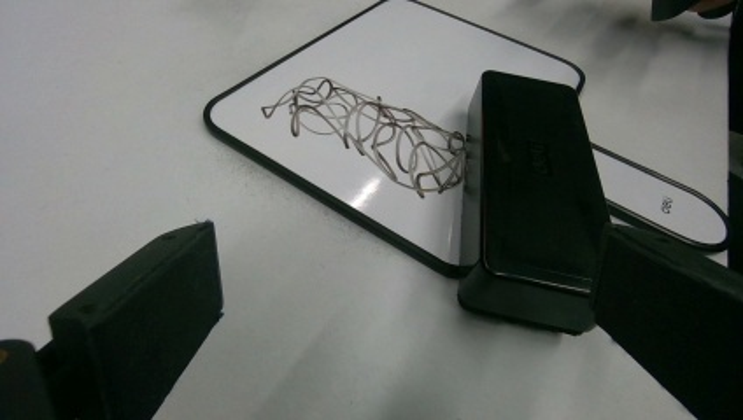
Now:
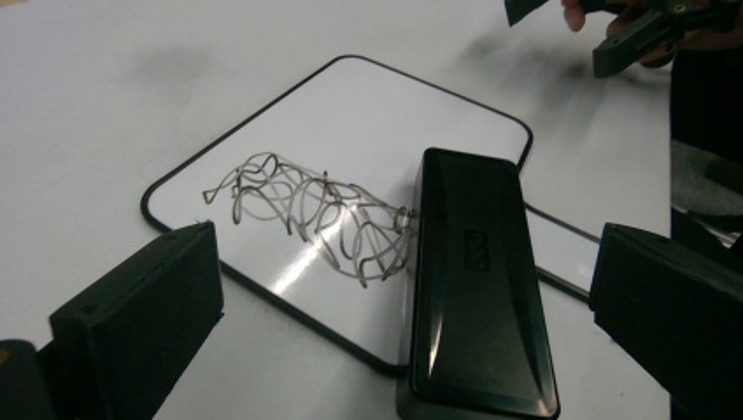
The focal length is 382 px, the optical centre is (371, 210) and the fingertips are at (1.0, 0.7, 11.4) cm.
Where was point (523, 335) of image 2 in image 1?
[588, 230]
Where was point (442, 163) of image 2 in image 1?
[501, 84]
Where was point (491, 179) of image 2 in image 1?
[550, 100]
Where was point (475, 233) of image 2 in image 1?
[537, 145]
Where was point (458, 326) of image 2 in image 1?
[524, 219]
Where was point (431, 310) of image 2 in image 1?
[498, 204]
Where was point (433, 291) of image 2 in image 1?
[499, 188]
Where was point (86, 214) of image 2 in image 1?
[152, 122]
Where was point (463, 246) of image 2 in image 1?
[526, 154]
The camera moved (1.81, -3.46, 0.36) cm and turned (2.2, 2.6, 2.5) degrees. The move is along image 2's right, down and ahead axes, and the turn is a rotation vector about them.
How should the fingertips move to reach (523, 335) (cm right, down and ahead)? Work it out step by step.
Match in image 1: (588, 230)
Lens distortion: small
Without the rotation = (588, 230) rotated by (-2.2, -2.6, -2.5) degrees = (567, 235)
Shift in y = 235 - 335 = -100 px
Pixels from centre = 235 - 210 = 25 px
Depth = (focal length * move down - pixels from centre * move ahead) / shift = (382 * (-3.46) - 25 * 0.36) / (-100) = (-1321.72 - 9) / (-100) = -1330.72 / (-100) = 13.3 cm
Right of the camera = (x - centre x) * depth / focal length = (523 - 371) * 13.3 / 382 = 5.3 cm
Down from the camera = (y - centre y) * depth / focal length = (335 - 210) * 13.3 / 382 = 4.4 cm
Offset = (right, down, depth) - fingertips = (5.3, 4.4, 13.3) - (1.0, 0.7, 11.4) = (4.3, 3.7, 1.9) cm
Is that point where the fingertips would close? no
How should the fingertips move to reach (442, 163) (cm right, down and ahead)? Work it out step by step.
Match in image 1: (501, 84)
Lens distortion: small
Without the rotation = (501, 84) rotated by (-2.2, -2.6, -2.5) degrees = (475, 97)
Shift in y = 97 - 163 = -66 px
Pixels from centre = 97 - 210 = -113 px
Depth = (focal length * move down - pixels from centre * move ahead) / shift = (382 * (-3.46) - (-113) * 0.36) / (-66) = (-1321.72 - (-40.68)) / (-66) = -1281.04 / (-66) = 19.4 cm
Right of the camera = (x - centre x) * depth / focal length = (442 - 371) * 19.4 / 382 = 3.6 cm
Down from the camera = (y - centre y) * depth / focal length = (163 - 210) * 19.4 / 382 = -2.4 cm
Offset = (right, down, depth) - fingertips = (3.6, -2.4, 19.4) - (1.0, 0.7, 11.4) = (2.6, -3.1, 8.0) cm
Is that point where the fingertips would close? no
